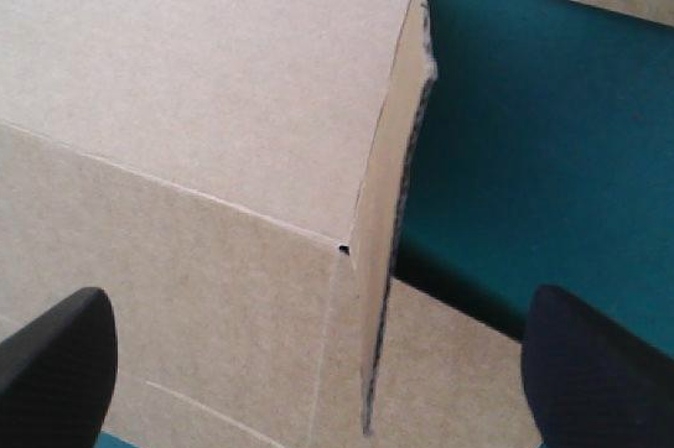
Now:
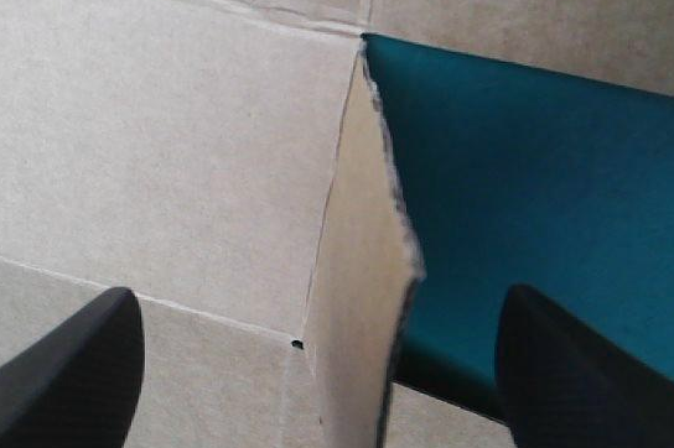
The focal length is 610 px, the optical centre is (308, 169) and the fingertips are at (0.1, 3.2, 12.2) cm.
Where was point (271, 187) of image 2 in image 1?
[333, 103]
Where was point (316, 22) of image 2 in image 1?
out of view
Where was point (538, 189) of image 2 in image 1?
[566, 115]
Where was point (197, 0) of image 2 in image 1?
out of view
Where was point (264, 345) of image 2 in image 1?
[315, 250]
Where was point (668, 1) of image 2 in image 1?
out of view
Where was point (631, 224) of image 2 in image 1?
[648, 151]
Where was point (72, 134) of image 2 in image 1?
[174, 51]
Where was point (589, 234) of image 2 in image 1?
[610, 160]
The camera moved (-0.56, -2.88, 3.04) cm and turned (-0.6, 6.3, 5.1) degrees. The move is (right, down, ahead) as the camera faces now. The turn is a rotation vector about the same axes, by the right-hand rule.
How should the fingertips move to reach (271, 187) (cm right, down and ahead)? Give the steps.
Same point in image 1: (333, 103)
Lens distortion: small
Without the rotation = (333, 103) rotated by (0.6, -6.3, -5.1) degrees = (260, 97)
Shift in y = 97 - 187 = -90 px
Pixels from centre = 97 - 169 = -72 px
Depth = (focal length * move down - pixels from centre * move ahead) / shift = (610 * (-2.88) - (-72) * 3.04) / (-90) = (-1756.8 - (-218.88)) / (-90) = -1537.92 / (-90) = 17.1 cm
Right of the camera = (x - centre x) * depth / focal length = (271 - 308) * 17.1 / 610 = -1.0 cm
Down from the camera = (y - centre y) * depth / focal length = (187 - 169) * 17.1 / 610 = 0.5 cm
From the fingertips = (right, down, depth) - fingertips = (-1.0, 0.5, 17.1) - (0.1, 3.2, 12.2) = (-1.1, -2.7, 4.9) cm
Between the fingers? no
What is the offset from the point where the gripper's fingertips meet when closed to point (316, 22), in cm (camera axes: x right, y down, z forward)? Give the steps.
Same point in image 1: out of view, so can't triangulate
Estimated depth ≈ 14.2 cm
Right of the camera = (x - centre x) * depth / focal length = (316 - 308) * 14.2 / 610 = 0.2 cm
Down from the camera = (y - centre y) * depth / focal length = (22 - 169) * 14.2 / 610 = -3.4 cm
From the fingertips = (right, down, depth) - fingertips = (0.2, -3.4, 14.2) - (0.1, 3.2, 12.2) = (0.1, -6.6, 2.0) cm
Between the fingers? no
